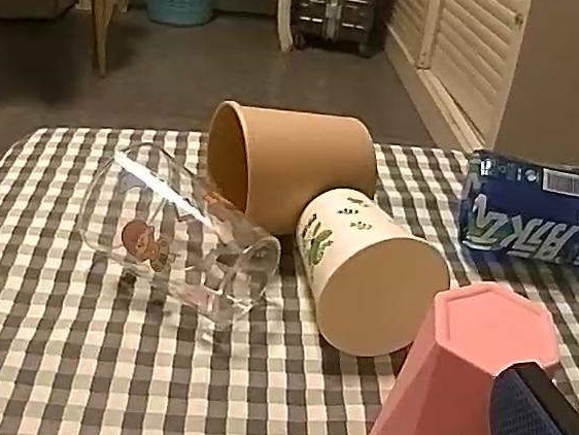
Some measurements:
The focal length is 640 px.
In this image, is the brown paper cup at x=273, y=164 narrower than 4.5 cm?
Nope
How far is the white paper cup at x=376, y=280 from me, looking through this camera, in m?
0.301 m
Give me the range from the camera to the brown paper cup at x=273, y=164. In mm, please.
360 mm
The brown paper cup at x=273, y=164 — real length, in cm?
11.3 cm
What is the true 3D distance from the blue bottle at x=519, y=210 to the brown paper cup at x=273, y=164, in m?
0.158 m
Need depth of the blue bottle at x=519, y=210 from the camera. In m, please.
0.369 m
